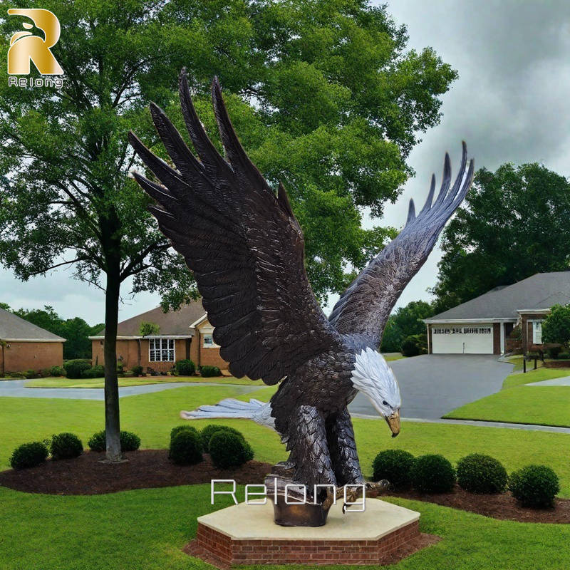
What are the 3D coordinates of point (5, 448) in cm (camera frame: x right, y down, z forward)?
(-622, 364, 1283)

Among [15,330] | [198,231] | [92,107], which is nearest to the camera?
[198,231]

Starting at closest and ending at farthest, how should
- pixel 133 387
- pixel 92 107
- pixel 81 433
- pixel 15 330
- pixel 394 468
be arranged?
pixel 394 468 < pixel 92 107 < pixel 81 433 < pixel 133 387 < pixel 15 330

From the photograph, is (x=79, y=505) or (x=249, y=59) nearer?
(x=79, y=505)

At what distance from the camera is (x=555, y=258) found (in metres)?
43.1

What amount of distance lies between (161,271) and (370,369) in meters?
6.64

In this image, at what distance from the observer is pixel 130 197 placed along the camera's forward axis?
934 cm

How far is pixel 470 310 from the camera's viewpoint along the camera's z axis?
3519cm

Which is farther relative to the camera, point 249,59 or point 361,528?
point 249,59

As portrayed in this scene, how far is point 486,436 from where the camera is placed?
13055 millimetres

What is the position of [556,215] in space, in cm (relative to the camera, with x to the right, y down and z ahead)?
(2058, -526, 4362)

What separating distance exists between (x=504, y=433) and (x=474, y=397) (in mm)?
5663

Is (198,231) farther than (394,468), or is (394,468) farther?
(394,468)

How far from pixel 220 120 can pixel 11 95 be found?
7.24m

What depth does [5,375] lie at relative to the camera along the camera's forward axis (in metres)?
32.3

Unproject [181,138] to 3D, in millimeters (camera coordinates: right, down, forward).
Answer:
(-944, -1333, 5246)

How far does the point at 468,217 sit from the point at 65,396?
1331 inches

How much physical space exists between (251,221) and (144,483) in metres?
6.15

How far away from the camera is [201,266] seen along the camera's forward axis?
6020 millimetres

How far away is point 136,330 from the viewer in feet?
111

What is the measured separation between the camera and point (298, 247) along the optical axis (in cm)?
548

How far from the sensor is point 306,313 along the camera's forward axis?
600 cm

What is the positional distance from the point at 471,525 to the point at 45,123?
904cm
